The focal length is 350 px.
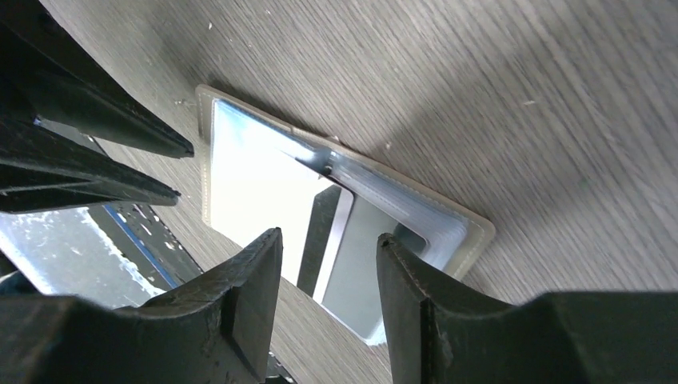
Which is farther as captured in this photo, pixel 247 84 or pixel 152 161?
pixel 152 161

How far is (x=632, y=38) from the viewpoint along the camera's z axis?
9.7cm

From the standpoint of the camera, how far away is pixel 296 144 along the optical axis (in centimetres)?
16.2

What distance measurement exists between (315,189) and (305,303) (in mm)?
110

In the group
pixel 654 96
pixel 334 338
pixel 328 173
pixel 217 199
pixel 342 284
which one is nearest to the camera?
pixel 654 96

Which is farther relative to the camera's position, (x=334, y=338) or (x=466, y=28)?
(x=334, y=338)

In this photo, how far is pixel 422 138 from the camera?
0.465ft

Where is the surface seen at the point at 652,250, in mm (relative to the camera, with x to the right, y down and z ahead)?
(111, 19, 120)

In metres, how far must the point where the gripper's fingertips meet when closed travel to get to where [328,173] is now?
0.031

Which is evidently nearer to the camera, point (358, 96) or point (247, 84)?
point (358, 96)

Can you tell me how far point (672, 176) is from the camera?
0.352 ft

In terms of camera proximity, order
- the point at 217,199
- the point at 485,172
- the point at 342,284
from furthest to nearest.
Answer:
the point at 217,199 → the point at 342,284 → the point at 485,172

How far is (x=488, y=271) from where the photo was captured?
15.7 cm

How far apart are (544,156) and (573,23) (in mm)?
43

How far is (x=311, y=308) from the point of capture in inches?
9.53

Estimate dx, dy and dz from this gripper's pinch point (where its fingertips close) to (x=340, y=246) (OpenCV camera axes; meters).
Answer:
(0.006, 0.007, 0.026)

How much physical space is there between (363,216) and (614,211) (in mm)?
94

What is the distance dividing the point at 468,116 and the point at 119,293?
0.452 metres

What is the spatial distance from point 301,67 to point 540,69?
0.093 metres

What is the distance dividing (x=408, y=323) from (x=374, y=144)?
0.289 ft

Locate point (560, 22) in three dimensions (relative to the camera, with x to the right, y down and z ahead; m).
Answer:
(0.067, -0.052, 0.102)

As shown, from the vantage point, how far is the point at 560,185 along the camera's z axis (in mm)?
124

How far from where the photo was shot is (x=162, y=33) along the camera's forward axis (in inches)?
7.21

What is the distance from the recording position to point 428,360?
0.070m

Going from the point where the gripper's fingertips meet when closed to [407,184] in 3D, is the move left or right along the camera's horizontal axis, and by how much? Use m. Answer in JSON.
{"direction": "right", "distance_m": 0.035}

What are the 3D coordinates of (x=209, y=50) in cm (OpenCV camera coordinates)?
(-6.3, -7.4, 17.3)

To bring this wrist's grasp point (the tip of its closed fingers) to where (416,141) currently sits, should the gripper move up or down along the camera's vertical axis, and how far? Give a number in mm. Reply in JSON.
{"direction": "up", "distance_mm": 41}
